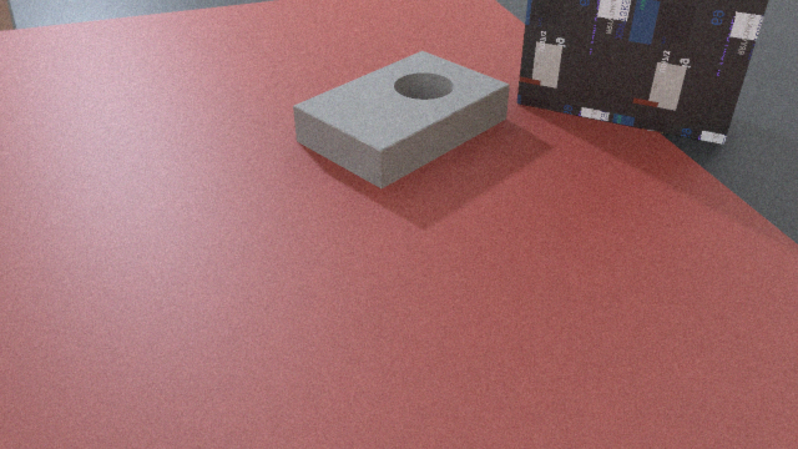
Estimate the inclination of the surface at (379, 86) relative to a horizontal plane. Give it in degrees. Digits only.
0
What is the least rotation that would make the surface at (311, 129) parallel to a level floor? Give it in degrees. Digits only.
90
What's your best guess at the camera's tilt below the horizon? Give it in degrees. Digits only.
37
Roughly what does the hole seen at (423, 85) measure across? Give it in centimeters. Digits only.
3
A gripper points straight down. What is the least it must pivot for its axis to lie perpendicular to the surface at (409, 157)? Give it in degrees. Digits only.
90
